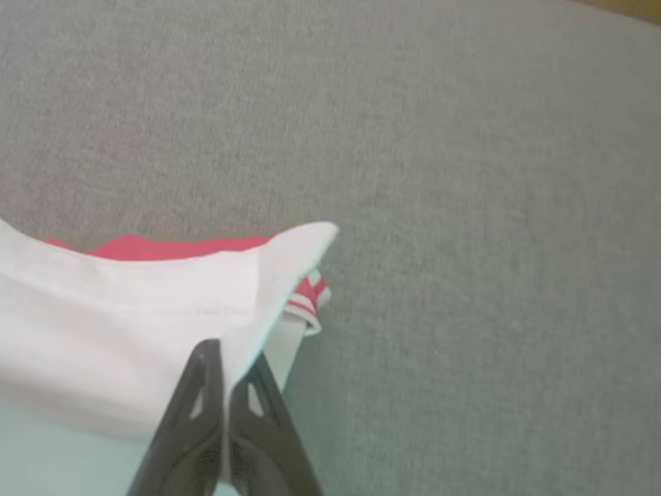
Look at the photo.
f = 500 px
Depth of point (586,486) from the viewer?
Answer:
20.0 cm
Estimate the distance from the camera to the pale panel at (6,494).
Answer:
13.4 cm
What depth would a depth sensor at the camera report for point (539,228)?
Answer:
24.7 cm
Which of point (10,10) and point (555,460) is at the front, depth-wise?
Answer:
point (555,460)
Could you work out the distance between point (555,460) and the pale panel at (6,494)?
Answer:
19.9 cm
